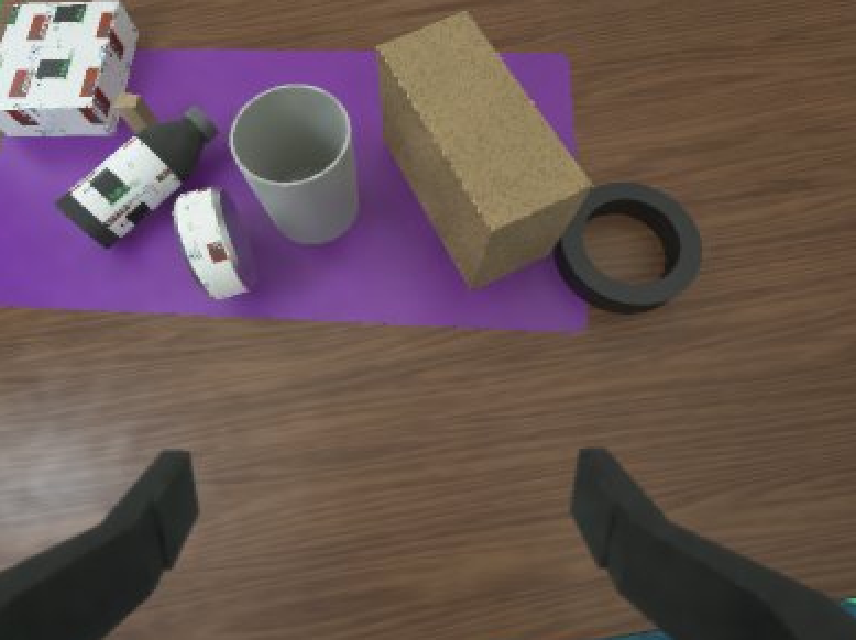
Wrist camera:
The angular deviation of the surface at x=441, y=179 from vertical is 0°.
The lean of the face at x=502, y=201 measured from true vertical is 90°.
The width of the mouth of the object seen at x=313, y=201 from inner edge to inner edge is 0.082 meters.
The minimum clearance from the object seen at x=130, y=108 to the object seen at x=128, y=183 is 0.010 meters.
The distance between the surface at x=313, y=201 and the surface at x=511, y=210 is 0.143 meters.
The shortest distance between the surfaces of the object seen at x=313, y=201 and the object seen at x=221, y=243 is 0.021 meters.
